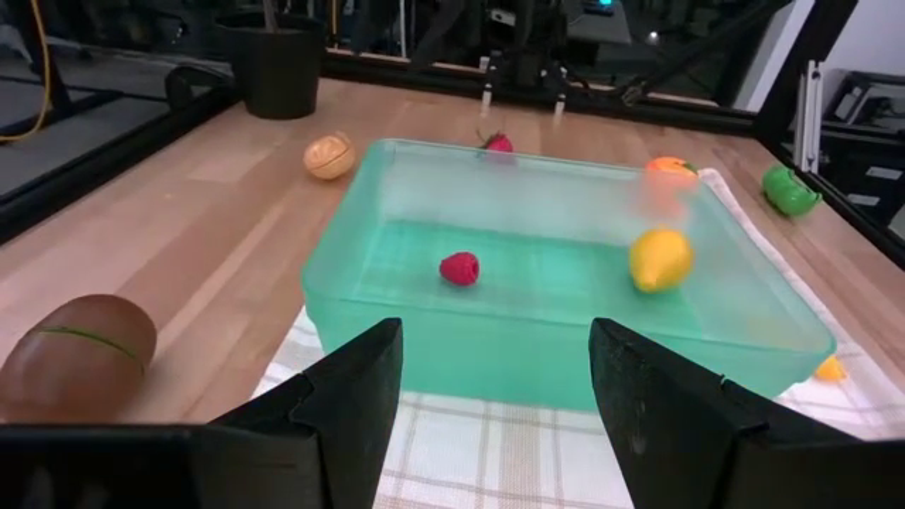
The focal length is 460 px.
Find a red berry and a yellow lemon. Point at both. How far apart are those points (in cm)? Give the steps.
Red berry: pixel (458, 266), depth ≈ 30.9 cm
Yellow lemon: pixel (661, 260), depth ≈ 32.0 cm
Offset in the image plane ≈ 14.2 cm
Depth offset = 32.0 - 30.9 = 1.1 cm
Straight-line distance = sqrt(offset in the image plane^2 + depth offset^2) = sqrt(14.2^2 + 1.1^2) = 14.2 cm
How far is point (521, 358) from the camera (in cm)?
21.8
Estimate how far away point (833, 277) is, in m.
0.39
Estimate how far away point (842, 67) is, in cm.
282.8
